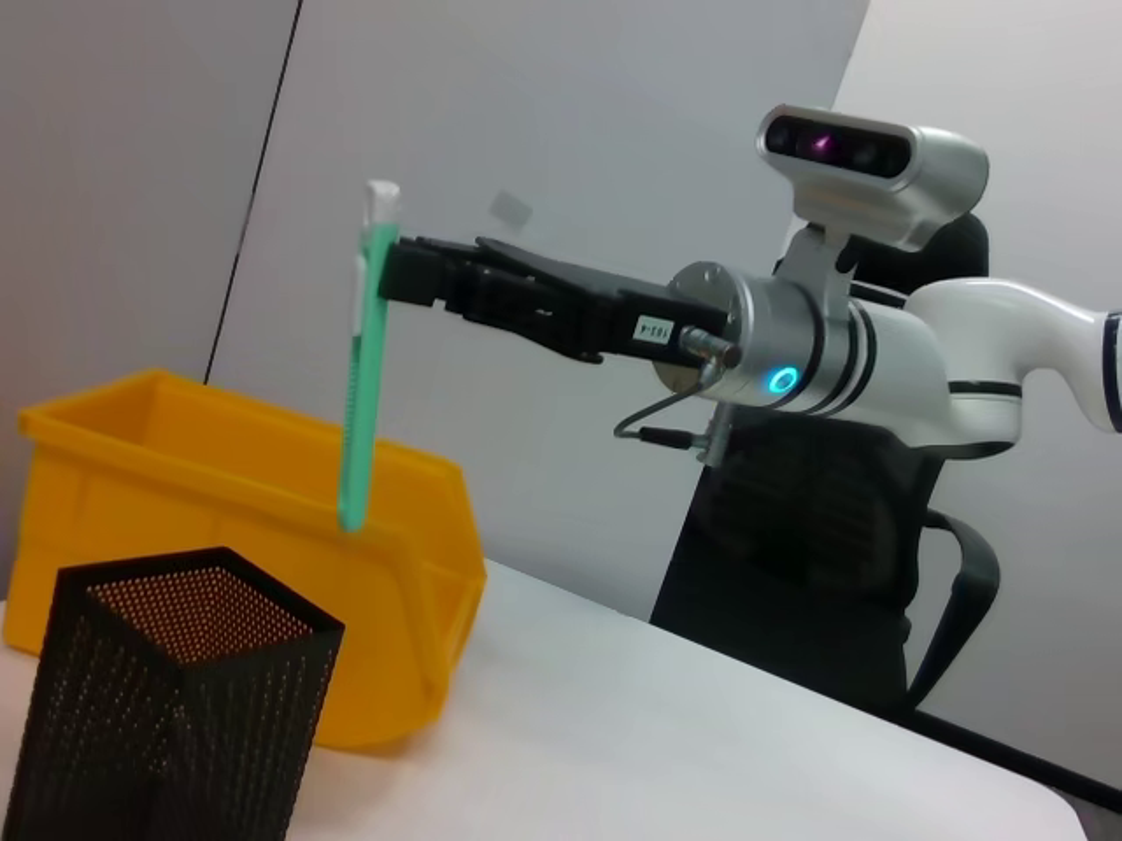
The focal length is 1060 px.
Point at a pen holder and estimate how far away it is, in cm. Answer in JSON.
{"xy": [184, 666], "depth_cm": 33.0}
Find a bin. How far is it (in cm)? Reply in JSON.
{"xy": [153, 463], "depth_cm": 46.9}
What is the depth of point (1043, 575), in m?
2.567
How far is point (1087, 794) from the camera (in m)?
2.742
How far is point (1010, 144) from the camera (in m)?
2.246
